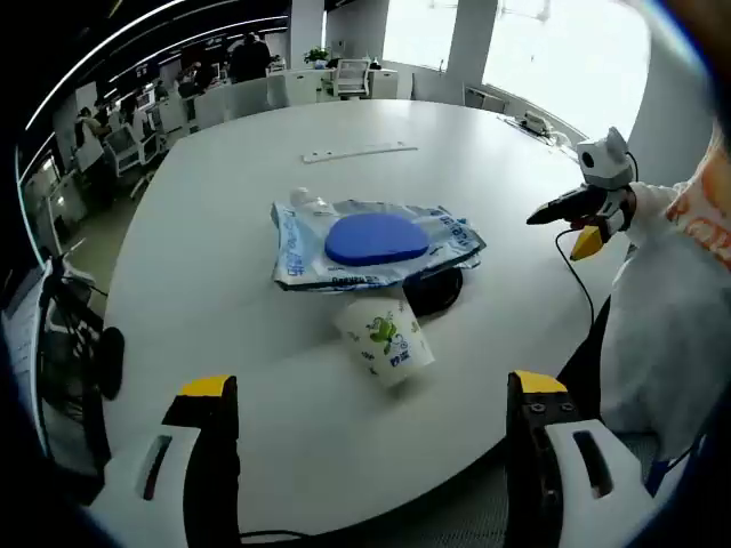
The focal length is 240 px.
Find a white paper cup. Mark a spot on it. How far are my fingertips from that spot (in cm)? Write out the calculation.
Where the fingertips would meet: pixel (367, 364), depth ≈ 12.4 cm
White paper cup: pixel (379, 328), depth ≈ 19.5 cm
Ahead = object depth - fingertip depth = 19.5 - 12.4 = 7.1 cm
Right of the fingertips ≈ 0.9 cm
Down from the fingertips ≈ -0.4 cm
Total distance = sqrt(ahead^2 + right^2 + down^2) = sqrt(7.1^2 + 0.9^2 + (-0.4)^2) = 7.2 cm
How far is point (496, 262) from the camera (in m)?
0.34
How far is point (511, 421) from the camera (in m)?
0.07
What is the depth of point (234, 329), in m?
0.24
